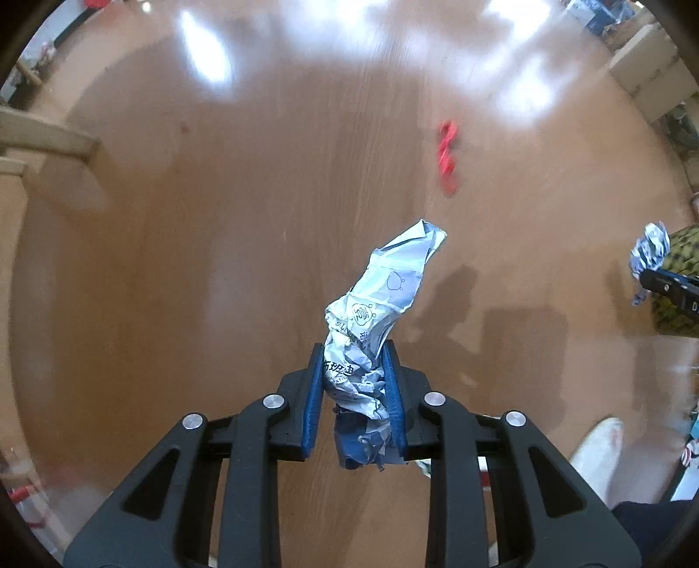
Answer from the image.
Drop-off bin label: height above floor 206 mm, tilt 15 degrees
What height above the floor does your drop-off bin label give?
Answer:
The label gives a height of 206 mm above the floor.
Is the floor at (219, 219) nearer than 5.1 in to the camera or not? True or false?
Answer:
False
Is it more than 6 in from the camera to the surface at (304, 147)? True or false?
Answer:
True
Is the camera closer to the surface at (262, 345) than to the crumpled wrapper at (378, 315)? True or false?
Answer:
False
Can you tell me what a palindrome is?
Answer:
A palindrome is a word or phrase that reads the same forwards and backwards, such as 'level'.
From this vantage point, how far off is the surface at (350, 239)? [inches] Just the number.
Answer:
8.4
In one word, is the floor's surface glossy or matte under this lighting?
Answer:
Glossy
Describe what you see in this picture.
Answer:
A black gripper with blue pads holds a crumpled blue and white wrapper above a shiny brown floor, with a twisted red item lying further ahead and another crumpled wrapper held by a dark tool at the right.
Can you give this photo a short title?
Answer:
Gripper Holding a Crumpled Wrapper
